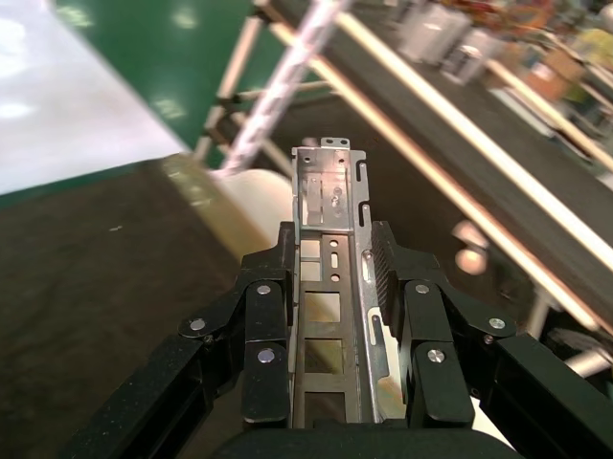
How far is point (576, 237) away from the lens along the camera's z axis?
2.609ft

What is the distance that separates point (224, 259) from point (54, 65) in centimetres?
38.8

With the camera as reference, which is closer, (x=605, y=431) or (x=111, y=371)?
(x=605, y=431)

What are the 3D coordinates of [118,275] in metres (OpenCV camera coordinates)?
(-0.141, 0.035, 0.311)

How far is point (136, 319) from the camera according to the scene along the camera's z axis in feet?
0.972

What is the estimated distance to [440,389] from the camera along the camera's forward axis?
0.086 m

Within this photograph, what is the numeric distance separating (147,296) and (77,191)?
0.110 metres

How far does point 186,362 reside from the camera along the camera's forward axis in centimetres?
9.4

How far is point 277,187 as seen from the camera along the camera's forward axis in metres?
0.515

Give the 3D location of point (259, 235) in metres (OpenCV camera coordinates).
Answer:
(-0.045, 0.006, 0.395)

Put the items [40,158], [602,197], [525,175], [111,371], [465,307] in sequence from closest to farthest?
[465,307] < [111,371] < [40,158] < [525,175] < [602,197]

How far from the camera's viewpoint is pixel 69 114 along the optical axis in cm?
51.0

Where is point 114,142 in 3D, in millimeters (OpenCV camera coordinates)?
(-240, -108, 522)

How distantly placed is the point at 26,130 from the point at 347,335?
1.576 ft

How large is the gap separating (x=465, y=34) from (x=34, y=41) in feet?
3.377

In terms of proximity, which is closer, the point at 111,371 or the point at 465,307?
the point at 465,307

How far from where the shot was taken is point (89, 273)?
30.3cm

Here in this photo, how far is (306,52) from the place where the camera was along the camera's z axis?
445 millimetres

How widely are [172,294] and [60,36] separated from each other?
461 mm

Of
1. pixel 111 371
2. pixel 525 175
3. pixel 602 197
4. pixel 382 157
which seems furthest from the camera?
pixel 382 157

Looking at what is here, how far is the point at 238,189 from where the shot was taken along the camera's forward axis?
48.0 centimetres

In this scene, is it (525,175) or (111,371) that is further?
(525,175)

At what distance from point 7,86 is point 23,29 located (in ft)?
0.376
